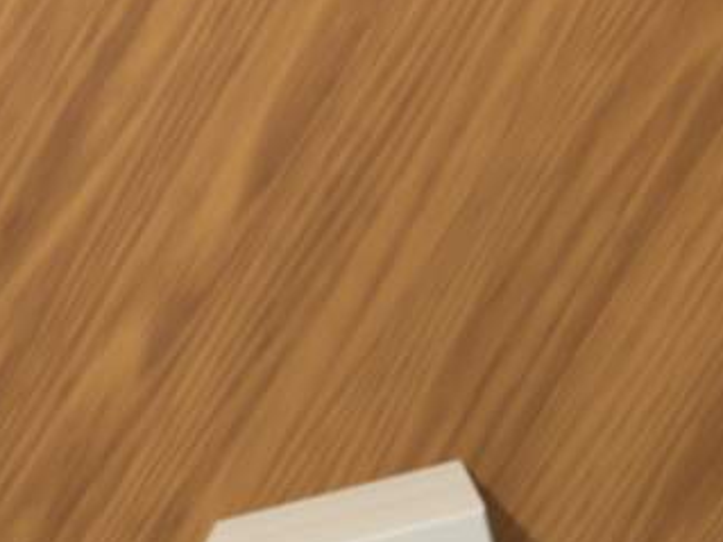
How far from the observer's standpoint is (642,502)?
33.5 cm

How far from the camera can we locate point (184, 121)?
0.334 m

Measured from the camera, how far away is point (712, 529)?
1.099 ft

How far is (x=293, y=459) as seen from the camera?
1.098 ft

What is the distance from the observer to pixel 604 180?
33.5 centimetres

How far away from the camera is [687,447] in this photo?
335mm
